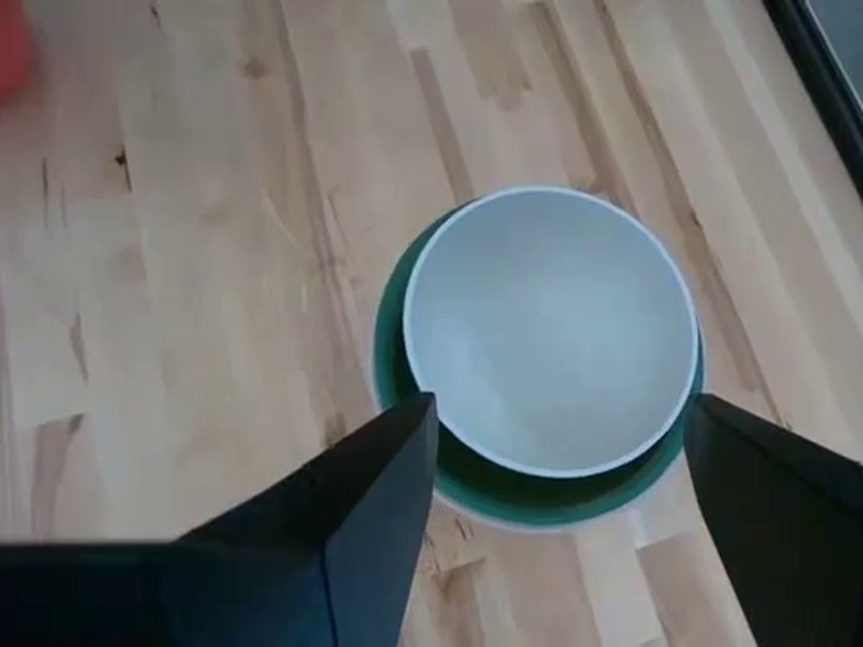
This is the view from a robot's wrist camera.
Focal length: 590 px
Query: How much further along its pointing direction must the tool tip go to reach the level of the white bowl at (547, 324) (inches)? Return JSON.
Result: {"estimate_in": 8}
